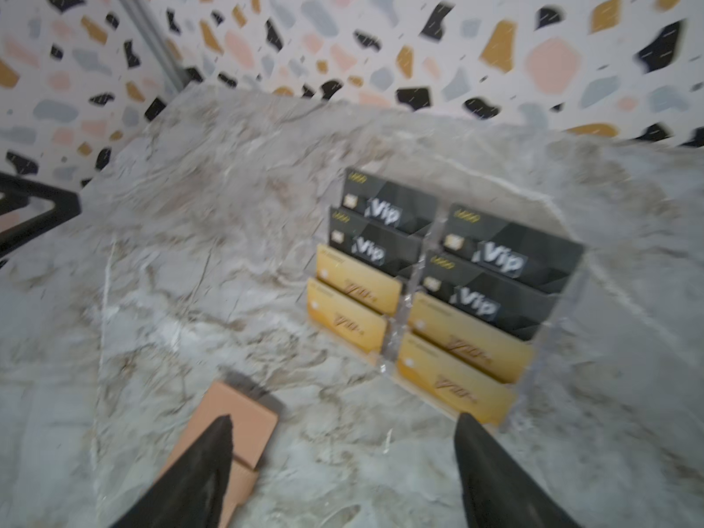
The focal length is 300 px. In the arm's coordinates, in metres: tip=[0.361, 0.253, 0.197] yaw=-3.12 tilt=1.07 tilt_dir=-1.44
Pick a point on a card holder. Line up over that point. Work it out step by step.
Card holder: pixel (243, 421)
Going straight down, the gripper lands at: (389, 460)
Offset right in the image ≈ -0.125 m
Offset up in the image ≈ 0.028 m
Image right, in the arm's axes = (cos(yaw), sin(yaw)) = (cos(-3.12), sin(-3.12)) = (-1.000, -0.022)
Image up, in the arm's axes = (-sin(yaw), cos(yaw)) = (0.022, -1.000)
Move = offset right × image right + offset up × image up = -0.125 × (-1.000, -0.022) + 0.028 × (0.022, -1.000) = (0.126, -0.025) m
New position = tip + move = (0.361, 0.253) + (0.126, -0.025) = (0.487, 0.228) m
Distance to move = √(0.126² + (-0.025)²) = 0.128 m
Already lined up (within 0.02 m)? 0.128 ≥ 0.02, so no
